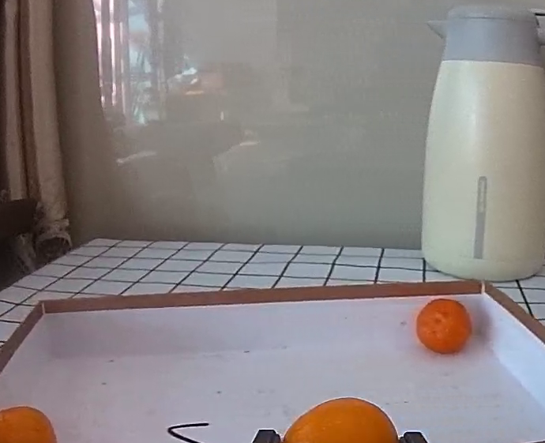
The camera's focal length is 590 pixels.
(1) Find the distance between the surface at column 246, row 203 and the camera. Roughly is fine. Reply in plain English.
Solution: The surface at column 246, row 203 is at a depth of 0.74 metres.
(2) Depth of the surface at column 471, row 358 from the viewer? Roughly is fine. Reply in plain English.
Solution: From where the picture was taken, the surface at column 471, row 358 is about 0.38 metres away.
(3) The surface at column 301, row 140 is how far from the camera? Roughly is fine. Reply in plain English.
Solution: The distance from the camera to the surface at column 301, row 140 is 0.71 metres.
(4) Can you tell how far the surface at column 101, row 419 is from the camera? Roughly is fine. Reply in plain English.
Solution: The range from the camera to the surface at column 101, row 419 is 0.33 metres.
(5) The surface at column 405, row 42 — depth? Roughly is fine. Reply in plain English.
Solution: The surface at column 405, row 42 sits 0.66 metres from the camera.
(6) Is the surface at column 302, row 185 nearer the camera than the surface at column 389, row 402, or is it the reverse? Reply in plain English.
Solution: Depth-wise, of the surface at column 302, row 185 and the surface at column 389, row 402, the nearer is the surface at column 389, row 402.
